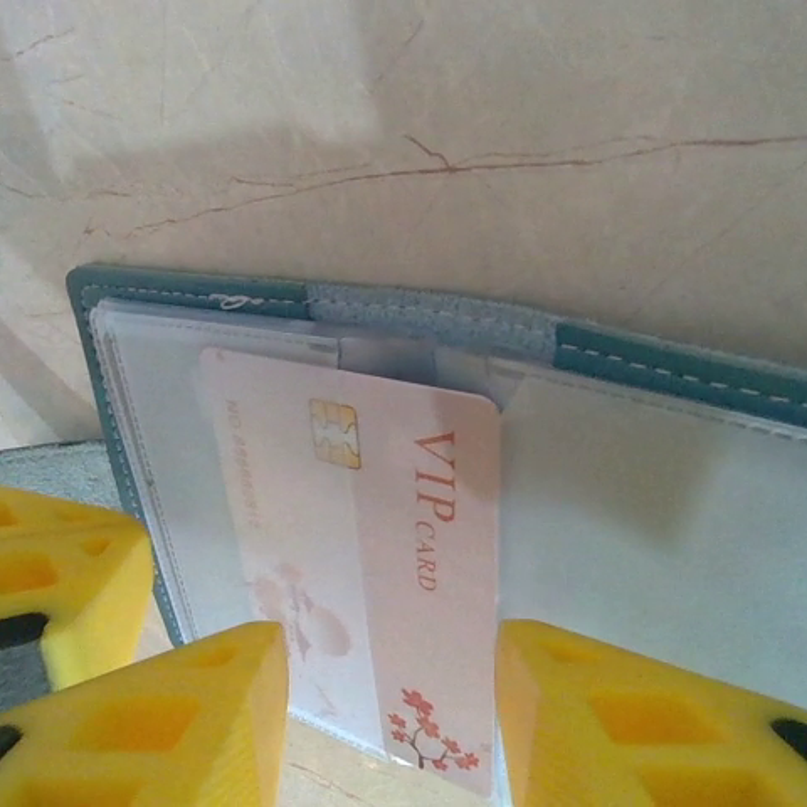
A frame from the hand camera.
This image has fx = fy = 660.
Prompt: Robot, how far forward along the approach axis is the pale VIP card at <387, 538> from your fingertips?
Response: 2.5 cm.

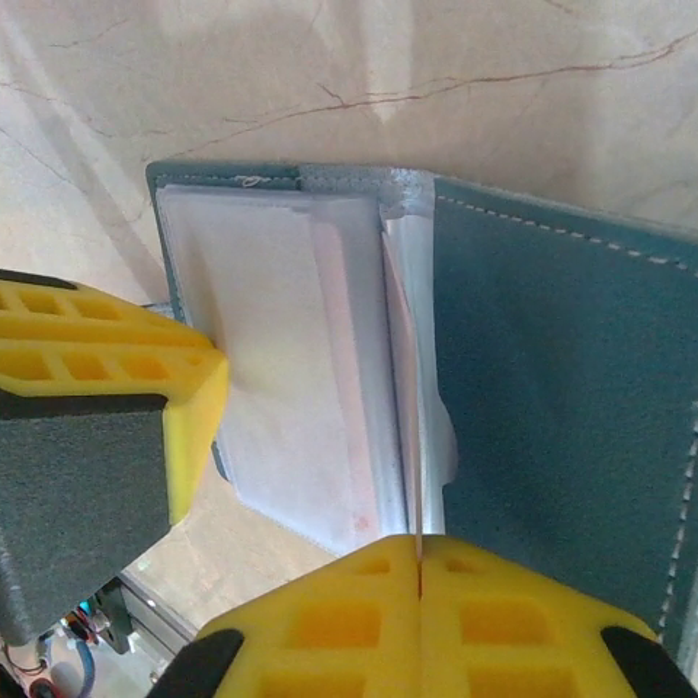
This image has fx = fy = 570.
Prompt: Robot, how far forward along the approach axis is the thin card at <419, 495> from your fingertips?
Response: 3.2 cm.

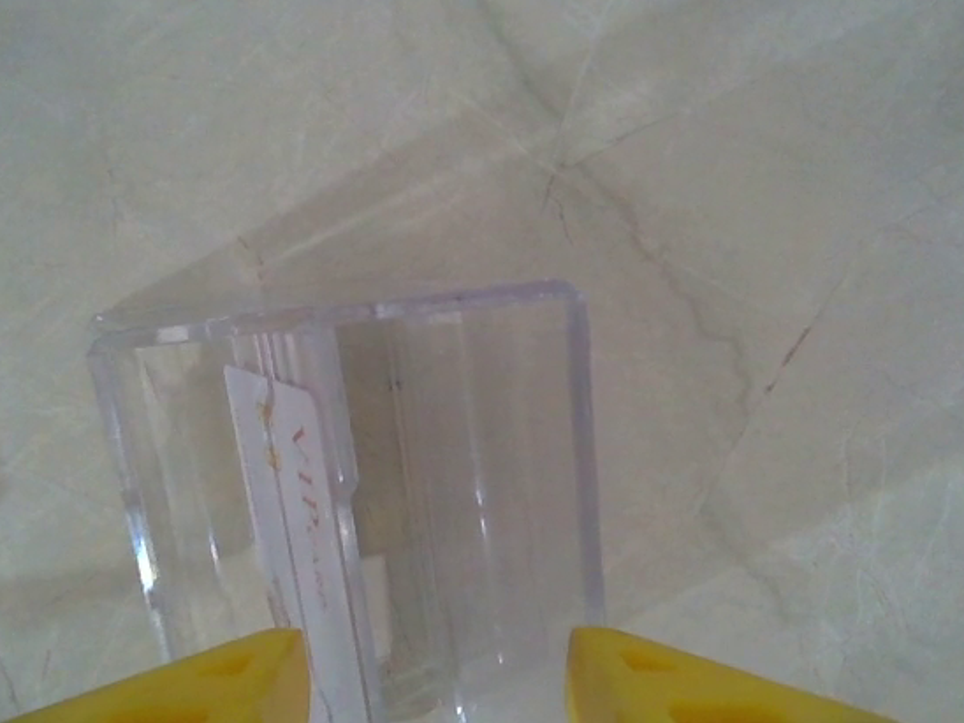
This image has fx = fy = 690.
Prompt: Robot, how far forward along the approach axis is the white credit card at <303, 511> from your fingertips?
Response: 2.3 cm.

